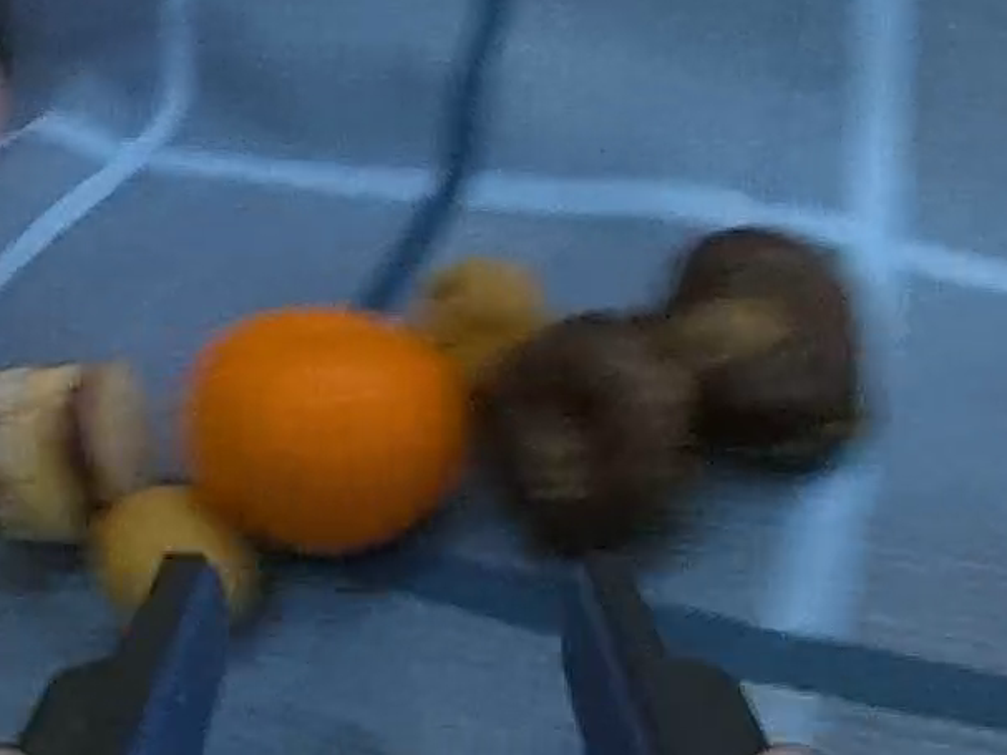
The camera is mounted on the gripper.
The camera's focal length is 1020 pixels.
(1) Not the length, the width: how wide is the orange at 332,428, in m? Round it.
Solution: 0.05 m
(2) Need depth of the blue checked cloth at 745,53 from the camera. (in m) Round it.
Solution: 0.24 m
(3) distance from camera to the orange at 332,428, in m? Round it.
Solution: 0.16 m
